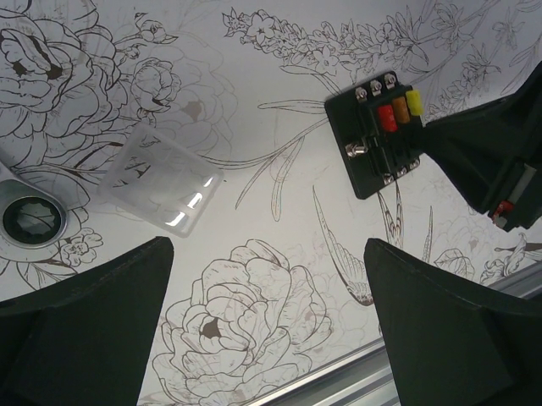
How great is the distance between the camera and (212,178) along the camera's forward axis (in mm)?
225

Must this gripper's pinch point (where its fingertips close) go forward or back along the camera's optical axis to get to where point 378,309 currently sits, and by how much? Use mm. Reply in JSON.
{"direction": "back", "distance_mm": 18}

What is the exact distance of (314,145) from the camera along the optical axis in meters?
0.25

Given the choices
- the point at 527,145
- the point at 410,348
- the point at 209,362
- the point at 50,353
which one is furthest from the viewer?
the point at 209,362

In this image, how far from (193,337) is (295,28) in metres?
0.23

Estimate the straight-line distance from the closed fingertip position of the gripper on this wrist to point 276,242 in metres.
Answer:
0.10

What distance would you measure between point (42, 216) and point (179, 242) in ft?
0.26

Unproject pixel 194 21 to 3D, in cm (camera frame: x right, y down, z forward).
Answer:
(-4.8, -11.5, 20.6)

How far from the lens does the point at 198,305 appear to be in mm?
234

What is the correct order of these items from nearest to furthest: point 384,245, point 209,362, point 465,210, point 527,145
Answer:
1. point 384,245
2. point 527,145
3. point 209,362
4. point 465,210

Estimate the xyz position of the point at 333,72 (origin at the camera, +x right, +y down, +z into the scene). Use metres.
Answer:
(0.047, -0.100, 0.250)

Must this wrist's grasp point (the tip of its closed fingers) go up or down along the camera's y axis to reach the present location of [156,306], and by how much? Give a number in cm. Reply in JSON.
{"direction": "down", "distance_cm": 2.2}

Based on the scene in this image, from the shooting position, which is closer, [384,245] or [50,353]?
[50,353]

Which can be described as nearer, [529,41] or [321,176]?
[321,176]

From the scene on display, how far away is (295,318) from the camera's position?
26.8cm

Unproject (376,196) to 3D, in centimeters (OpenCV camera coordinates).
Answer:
(9.0, -0.6, 28.3)

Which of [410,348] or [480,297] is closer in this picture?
[480,297]

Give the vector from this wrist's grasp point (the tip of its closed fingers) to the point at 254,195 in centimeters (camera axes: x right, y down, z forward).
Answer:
(-0.6, -2.4, 8.9)

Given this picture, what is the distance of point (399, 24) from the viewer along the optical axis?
0.876 ft

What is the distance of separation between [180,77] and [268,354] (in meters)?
0.21

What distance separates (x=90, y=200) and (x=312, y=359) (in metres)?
0.21

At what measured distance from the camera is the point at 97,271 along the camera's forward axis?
0.10 m

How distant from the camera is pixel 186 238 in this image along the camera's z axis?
224 mm

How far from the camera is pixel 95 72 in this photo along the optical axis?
18.9 cm

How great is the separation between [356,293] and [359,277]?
0.048 ft

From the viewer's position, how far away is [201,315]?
236 millimetres

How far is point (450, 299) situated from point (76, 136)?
201 millimetres
